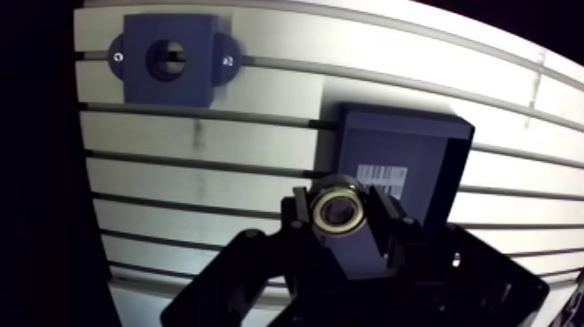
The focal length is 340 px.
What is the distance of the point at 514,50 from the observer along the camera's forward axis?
0.260 meters

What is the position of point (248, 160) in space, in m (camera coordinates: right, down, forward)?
(-0.028, -0.006, 0.308)

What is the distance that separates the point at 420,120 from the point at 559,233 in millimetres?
356

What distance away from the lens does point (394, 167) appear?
306 mm

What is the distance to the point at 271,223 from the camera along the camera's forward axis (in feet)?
1.120

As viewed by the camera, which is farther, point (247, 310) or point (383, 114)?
point (383, 114)

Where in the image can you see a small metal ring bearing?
[337,212]

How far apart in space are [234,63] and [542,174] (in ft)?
1.254

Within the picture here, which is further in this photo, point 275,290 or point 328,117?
point 275,290

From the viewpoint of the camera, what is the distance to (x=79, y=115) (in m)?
0.286

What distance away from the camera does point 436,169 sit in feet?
1.009

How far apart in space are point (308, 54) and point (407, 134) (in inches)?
4.55

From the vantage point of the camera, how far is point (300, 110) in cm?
28.8

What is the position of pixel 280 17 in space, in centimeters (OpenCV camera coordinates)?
(0.1, -12.2, 25.3)

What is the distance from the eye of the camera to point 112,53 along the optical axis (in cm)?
25.0

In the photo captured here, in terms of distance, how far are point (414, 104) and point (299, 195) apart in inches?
7.11

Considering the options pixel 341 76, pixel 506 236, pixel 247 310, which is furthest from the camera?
pixel 506 236

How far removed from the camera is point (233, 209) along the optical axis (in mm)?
338
